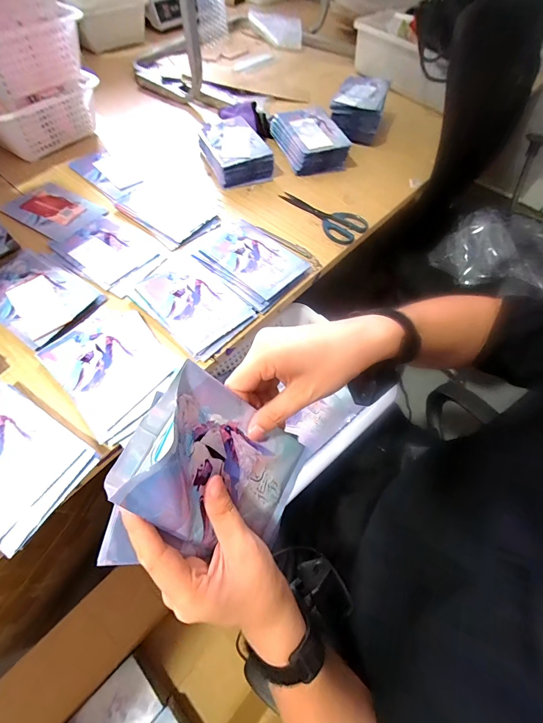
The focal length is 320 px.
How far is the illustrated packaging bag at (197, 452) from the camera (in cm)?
26.7
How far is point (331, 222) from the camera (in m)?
0.667
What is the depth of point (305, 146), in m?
0.729
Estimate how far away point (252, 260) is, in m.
0.570
